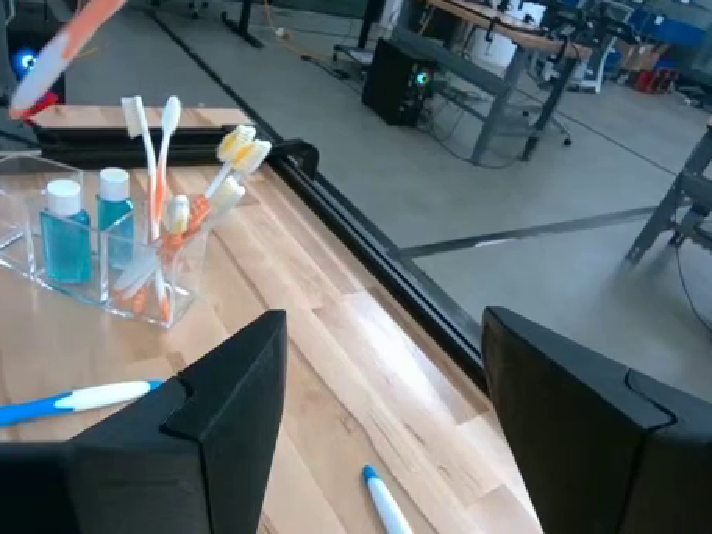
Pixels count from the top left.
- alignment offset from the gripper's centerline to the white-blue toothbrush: left 19.3 cm, then down 15.9 cm
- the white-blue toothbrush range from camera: 33.7 cm
